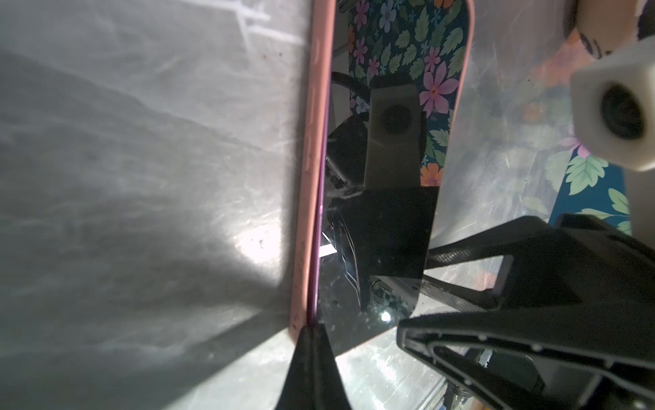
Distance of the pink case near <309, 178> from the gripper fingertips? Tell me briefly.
Looks like 6.2 centimeters.

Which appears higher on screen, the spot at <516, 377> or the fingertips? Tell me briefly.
In the image, the fingertips appear higher than the spot at <516, 377>.

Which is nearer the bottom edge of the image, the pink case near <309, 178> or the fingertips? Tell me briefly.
The fingertips are closer to the bottom edge than the pink case near <309, 178>.

